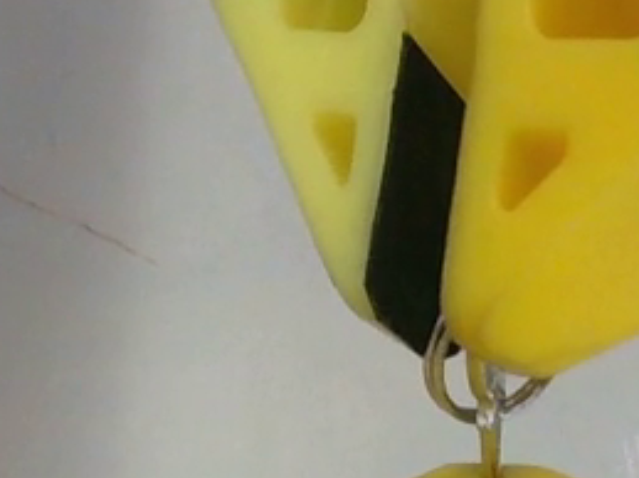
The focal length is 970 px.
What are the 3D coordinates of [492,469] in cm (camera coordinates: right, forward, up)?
(1.6, 9.0, -2.1)

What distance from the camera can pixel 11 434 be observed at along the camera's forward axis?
289mm

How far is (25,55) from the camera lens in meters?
0.367

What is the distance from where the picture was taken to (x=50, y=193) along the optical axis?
0.334 metres

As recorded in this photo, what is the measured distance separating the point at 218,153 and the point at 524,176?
284 mm

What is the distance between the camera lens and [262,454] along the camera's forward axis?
287mm

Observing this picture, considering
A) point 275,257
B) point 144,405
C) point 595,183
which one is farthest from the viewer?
point 275,257

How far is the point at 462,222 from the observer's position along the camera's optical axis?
70 mm

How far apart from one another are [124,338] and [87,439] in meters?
0.032

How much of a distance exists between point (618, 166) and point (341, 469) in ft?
0.773

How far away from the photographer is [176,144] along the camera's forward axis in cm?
34.7

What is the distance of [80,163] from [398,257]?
0.280 metres

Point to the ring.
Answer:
(479, 380)

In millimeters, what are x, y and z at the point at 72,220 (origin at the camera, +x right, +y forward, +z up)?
(-78, 329, 7)

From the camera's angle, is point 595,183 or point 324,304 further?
point 324,304

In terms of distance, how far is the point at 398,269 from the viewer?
0.250ft

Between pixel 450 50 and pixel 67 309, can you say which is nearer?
pixel 450 50

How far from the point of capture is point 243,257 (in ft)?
1.060
